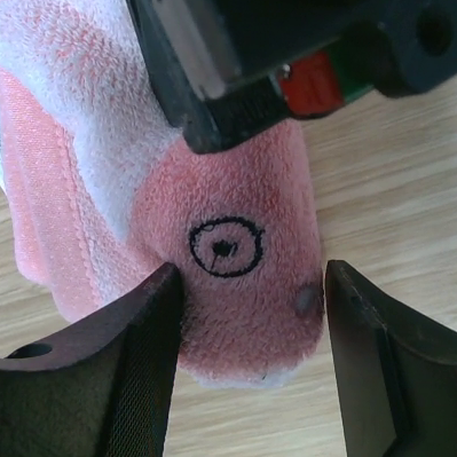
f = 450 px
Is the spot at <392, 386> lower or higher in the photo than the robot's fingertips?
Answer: lower
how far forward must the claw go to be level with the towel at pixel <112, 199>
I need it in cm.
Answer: 0.9 cm
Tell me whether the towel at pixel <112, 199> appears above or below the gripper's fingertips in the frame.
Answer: above
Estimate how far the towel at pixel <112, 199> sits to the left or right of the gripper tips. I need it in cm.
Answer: 4.4 cm left
